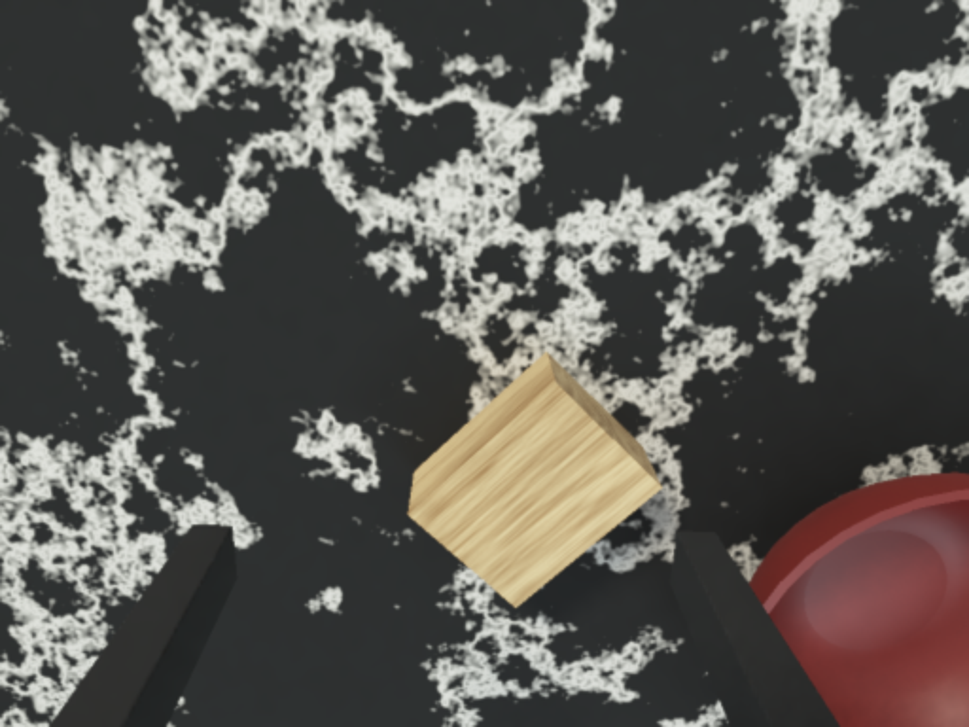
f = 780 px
[request] How far left/right must the TCP travel to sit in line with the bowl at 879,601, in m?
[reply] 0.141 meters right
[request] To aim at the point at 33,254, where should the TCP go, across and up or down, in m?
[reply] 0.122 meters left, then 0.035 meters up
[request] Which vertical adjustment, up or down in the camera picture, aims the jaws straight at the bowl?
[reply] down
